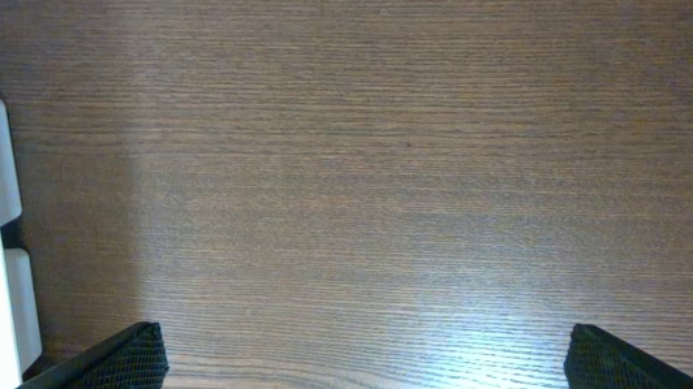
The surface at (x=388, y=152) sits 269 millimeters from the camera.
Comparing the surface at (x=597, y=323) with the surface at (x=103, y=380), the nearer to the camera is the surface at (x=103, y=380).
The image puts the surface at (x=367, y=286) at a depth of 283 millimeters.
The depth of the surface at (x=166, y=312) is 300 millimeters.
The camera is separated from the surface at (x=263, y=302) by 291 millimeters.
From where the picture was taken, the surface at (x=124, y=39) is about 275 millimeters away.
